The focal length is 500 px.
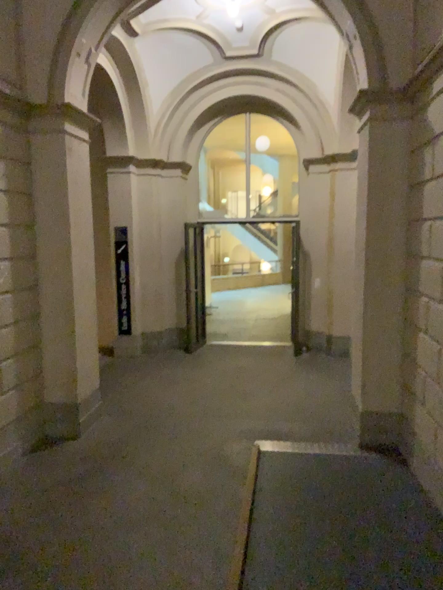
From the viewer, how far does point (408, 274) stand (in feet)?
13.5

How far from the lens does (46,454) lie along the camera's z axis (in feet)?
14.3

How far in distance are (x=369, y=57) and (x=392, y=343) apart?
247 cm

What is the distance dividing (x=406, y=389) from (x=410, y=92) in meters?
2.38

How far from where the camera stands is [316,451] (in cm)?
438

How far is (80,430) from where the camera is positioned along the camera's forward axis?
15.8 ft

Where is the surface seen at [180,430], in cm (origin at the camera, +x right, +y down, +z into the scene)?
(-42, 136, 490)

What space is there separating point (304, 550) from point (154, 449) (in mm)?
2021

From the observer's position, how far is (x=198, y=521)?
3.36 m

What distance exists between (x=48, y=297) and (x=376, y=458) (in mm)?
3219

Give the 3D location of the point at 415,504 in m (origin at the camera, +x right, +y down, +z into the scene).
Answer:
(1.29, 1.42, 3.33)

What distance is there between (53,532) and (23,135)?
10.4 ft

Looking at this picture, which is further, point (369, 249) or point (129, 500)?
point (369, 249)

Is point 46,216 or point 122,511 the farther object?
point 46,216

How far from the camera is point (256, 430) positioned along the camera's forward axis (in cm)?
491

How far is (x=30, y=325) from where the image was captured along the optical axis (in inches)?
177

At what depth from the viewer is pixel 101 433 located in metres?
4.80

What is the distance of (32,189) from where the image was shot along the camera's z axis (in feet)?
14.4

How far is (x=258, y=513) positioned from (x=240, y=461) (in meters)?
1.09

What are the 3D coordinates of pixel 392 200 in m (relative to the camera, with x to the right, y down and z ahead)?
(1.42, -0.78, 4.16)
